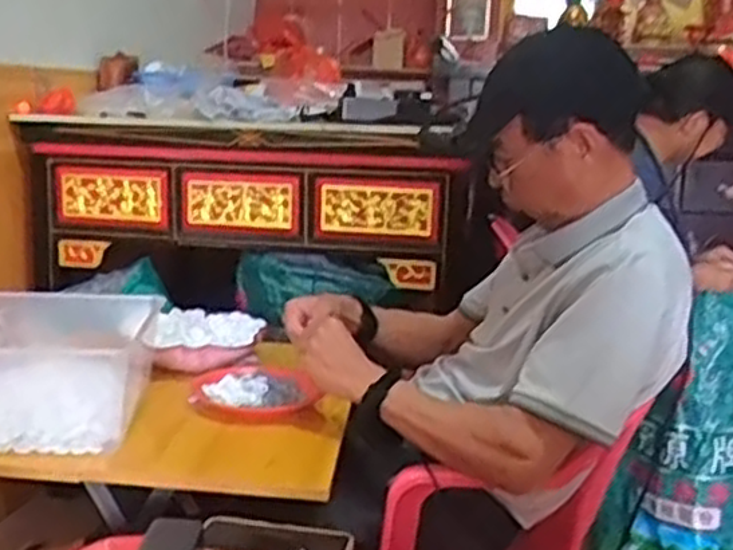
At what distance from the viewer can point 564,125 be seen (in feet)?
3.54

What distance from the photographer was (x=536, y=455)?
3.312 feet

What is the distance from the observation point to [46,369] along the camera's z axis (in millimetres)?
1117

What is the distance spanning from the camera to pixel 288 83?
213.6 cm

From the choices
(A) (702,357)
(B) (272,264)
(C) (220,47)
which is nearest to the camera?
(A) (702,357)

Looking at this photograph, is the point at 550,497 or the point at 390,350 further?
the point at 390,350

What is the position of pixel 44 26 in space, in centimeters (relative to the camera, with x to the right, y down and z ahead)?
(-96.4, -74.6, 259.5)

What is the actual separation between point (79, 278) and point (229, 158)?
411mm

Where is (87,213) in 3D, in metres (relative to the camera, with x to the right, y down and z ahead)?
(-0.573, -0.125, 1.783)

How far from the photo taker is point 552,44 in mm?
1075

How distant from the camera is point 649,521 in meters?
1.40

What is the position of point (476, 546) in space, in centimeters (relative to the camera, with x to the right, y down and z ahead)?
(14.4, 35.6, 116.3)

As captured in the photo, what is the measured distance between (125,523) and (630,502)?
779 millimetres

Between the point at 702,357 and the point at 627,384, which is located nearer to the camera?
the point at 627,384

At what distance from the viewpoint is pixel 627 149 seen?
113.4 centimetres

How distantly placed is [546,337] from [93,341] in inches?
25.87

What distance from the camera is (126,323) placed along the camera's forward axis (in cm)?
127.2

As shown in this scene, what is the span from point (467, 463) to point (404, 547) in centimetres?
14.4

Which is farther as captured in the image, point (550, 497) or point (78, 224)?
point (78, 224)

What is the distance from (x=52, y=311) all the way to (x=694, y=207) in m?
1.89

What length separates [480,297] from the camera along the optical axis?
53.58 inches

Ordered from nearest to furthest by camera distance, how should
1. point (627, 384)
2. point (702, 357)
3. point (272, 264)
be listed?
point (627, 384), point (702, 357), point (272, 264)

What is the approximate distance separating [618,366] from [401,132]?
2.222ft
